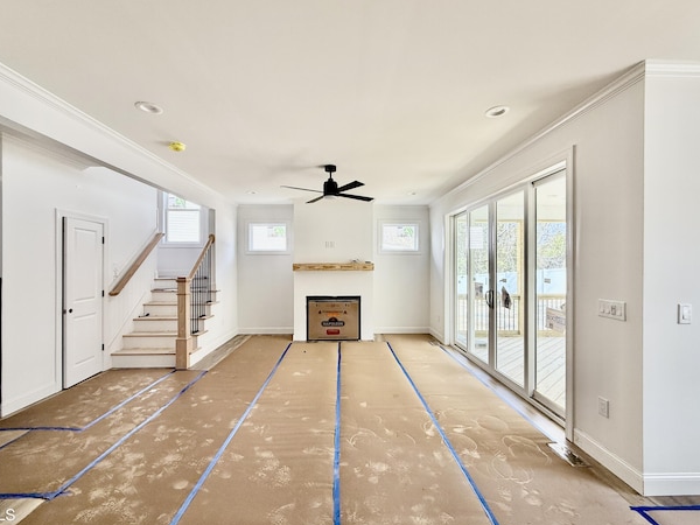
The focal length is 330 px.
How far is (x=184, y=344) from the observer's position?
175 inches

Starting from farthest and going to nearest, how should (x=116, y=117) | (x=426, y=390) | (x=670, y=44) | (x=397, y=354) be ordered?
(x=397, y=354) > (x=426, y=390) > (x=116, y=117) > (x=670, y=44)

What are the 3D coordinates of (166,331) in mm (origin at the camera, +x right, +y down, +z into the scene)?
(-2701, 1017, 4842)

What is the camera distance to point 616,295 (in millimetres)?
2217

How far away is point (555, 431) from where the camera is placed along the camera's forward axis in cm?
282

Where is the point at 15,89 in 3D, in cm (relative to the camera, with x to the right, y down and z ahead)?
(-214, -111, 209)

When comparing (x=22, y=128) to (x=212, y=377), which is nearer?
(x=22, y=128)

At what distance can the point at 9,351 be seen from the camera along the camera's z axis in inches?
122

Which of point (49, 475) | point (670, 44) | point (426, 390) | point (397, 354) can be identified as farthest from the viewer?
point (397, 354)

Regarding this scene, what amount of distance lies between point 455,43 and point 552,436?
2960 millimetres

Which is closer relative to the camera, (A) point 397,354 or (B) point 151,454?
(B) point 151,454

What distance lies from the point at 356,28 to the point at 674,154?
2.04m

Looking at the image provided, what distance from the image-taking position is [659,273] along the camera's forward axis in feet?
6.64

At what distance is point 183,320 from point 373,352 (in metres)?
2.84

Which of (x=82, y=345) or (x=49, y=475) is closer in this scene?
(x=49, y=475)

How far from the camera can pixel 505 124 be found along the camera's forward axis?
2.82 m

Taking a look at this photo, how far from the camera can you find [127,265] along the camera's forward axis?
15.9ft

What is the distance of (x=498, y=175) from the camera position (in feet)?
12.6

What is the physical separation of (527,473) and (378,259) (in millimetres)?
4876

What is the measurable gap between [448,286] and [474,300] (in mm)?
889

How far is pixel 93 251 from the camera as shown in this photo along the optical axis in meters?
4.18

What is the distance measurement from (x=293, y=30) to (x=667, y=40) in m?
2.00

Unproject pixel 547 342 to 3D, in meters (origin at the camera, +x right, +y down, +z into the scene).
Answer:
(1.93, 0.78, 3.26)
